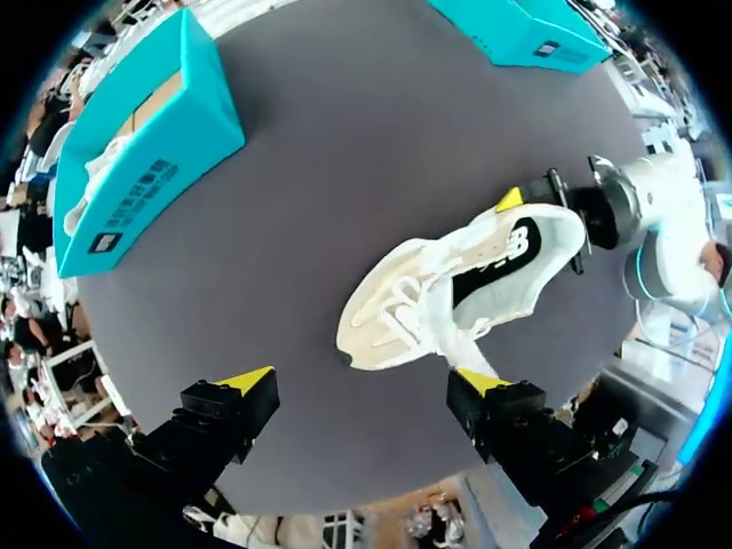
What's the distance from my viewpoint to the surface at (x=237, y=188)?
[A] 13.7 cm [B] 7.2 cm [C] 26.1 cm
C
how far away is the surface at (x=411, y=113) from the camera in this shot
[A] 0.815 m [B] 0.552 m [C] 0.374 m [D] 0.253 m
D
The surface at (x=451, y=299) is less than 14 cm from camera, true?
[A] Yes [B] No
B
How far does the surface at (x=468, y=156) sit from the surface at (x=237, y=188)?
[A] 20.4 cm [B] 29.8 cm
B
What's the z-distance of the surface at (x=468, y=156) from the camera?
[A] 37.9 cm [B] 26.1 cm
B
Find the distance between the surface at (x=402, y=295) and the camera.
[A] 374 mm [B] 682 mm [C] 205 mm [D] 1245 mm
C
